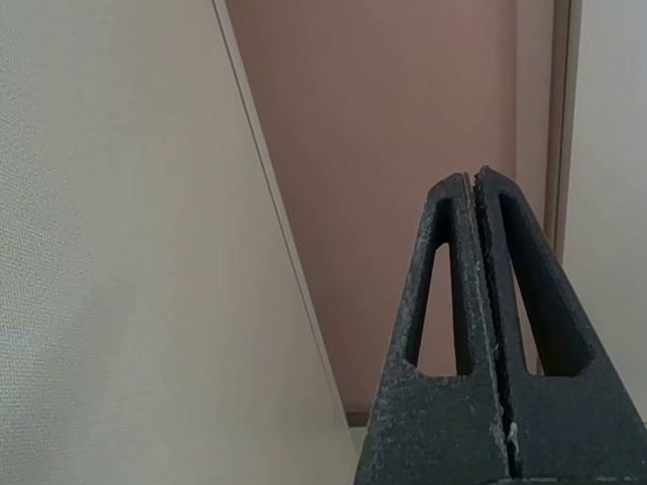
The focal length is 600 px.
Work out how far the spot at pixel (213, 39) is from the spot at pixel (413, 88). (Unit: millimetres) 216
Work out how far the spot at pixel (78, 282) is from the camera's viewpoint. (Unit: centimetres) 29.4
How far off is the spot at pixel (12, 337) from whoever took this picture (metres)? 0.255
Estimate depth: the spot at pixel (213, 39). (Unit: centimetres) 46.1
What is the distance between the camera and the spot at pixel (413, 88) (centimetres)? 59.3
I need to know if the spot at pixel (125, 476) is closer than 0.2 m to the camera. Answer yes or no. no
